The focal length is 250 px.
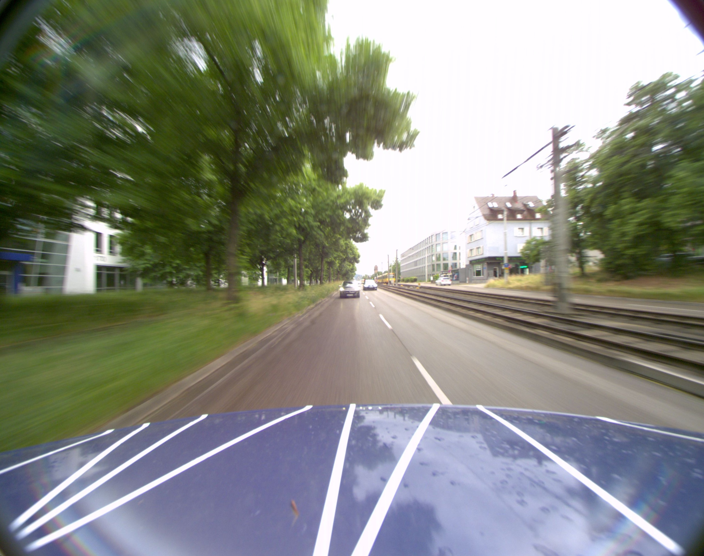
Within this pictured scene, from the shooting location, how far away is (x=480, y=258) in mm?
48531

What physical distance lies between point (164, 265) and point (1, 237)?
20674 mm

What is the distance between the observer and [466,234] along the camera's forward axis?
5428cm

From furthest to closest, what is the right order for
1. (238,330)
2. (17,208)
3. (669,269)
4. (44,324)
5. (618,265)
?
(618,265), (669,269), (17,208), (44,324), (238,330)

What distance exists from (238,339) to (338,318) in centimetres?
547

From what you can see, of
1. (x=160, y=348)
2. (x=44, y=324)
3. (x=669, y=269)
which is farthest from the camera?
(x=669, y=269)

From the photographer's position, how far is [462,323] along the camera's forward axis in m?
8.85

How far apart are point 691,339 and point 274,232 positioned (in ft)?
60.4

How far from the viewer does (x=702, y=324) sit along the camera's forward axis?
7.61m

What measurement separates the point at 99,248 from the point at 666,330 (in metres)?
39.9

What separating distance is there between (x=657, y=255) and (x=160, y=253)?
36.0 meters

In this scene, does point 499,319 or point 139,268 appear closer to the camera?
point 499,319

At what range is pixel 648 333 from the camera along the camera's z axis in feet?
22.2

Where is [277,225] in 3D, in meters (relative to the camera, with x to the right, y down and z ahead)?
(-4.98, -3.62, 16.18)

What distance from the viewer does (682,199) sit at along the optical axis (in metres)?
15.0

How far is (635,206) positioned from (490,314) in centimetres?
1679

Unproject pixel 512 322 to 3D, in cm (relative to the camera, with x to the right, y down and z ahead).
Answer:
(517, 137, 805)

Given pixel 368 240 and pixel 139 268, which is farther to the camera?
pixel 139 268

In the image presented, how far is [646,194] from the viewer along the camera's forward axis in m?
17.9

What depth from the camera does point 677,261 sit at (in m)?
16.7

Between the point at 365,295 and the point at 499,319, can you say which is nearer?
the point at 499,319

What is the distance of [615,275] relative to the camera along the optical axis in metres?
20.4

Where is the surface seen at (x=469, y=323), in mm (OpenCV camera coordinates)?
(4153, 1526, 8829)
